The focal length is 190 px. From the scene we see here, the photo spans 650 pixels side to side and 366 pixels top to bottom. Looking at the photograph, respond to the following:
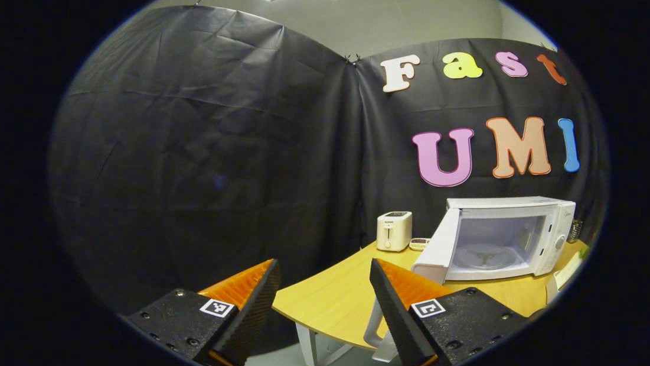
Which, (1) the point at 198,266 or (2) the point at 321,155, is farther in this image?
(2) the point at 321,155

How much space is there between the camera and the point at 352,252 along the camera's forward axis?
0.956 m

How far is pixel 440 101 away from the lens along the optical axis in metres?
0.744

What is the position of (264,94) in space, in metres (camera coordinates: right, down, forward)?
(-0.221, -0.360, 0.590)

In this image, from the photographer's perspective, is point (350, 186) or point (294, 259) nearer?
point (294, 259)

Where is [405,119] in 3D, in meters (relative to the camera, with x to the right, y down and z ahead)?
(0.430, -0.378, 0.886)

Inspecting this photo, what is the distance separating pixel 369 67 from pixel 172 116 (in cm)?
126.0

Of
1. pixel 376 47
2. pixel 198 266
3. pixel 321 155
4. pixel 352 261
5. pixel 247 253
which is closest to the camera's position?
pixel 198 266

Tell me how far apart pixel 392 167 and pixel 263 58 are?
855mm

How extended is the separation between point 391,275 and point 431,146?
874 millimetres

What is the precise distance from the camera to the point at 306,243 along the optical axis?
681 millimetres

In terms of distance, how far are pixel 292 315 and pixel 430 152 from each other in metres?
0.898

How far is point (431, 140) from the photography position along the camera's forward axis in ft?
2.600

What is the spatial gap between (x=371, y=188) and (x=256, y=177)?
634mm

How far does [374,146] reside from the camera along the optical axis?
1005 millimetres

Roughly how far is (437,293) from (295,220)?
2.007 feet

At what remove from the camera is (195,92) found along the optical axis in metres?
0.406

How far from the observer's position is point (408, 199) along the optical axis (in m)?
0.887

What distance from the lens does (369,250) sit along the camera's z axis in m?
0.716

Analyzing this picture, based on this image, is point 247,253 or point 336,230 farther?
point 336,230

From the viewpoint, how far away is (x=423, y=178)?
0.834 m

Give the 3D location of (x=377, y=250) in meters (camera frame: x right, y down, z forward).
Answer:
(0.218, 0.319, 0.719)

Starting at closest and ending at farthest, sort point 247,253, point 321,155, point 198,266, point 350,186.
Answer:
point 198,266 < point 247,253 < point 321,155 < point 350,186
